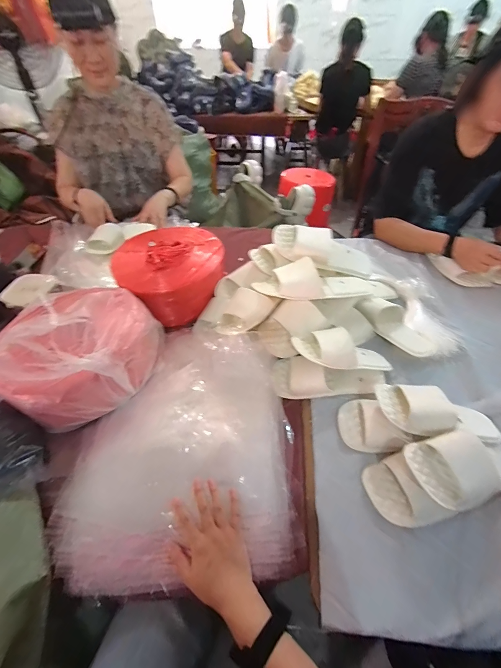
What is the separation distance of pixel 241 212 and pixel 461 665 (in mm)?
1522

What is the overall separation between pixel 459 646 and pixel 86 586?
50.0 cm

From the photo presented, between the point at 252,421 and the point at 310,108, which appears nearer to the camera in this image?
the point at 252,421

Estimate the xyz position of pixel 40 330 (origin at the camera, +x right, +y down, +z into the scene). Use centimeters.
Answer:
(-30.4, -0.5, 42.5)

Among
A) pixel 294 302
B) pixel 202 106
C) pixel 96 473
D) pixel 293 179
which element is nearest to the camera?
pixel 96 473

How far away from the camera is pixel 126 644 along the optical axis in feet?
1.305

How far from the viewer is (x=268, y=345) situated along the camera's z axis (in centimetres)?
63.6

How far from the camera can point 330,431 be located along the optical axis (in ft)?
1.822

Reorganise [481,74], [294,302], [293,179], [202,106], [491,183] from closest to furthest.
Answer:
[294,302], [481,74], [491,183], [293,179], [202,106]

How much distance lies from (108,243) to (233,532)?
2.754ft

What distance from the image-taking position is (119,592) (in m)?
0.409

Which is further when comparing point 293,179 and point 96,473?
point 293,179

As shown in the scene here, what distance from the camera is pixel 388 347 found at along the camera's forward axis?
656 millimetres

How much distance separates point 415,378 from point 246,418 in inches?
14.60

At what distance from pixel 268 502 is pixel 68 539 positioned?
0.297 m

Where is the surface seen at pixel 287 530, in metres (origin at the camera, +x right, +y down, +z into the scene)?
(0.056, 0.297, 0.444)

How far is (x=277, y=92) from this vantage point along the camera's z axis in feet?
6.842

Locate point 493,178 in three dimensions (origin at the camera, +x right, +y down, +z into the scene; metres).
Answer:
(0.755, -0.482, 0.911)

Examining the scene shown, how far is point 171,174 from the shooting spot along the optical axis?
1103 mm

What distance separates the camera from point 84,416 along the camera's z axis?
0.525 metres

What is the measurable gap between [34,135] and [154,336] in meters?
2.073

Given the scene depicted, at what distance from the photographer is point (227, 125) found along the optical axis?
2129 mm

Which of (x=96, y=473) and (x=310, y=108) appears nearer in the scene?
(x=96, y=473)
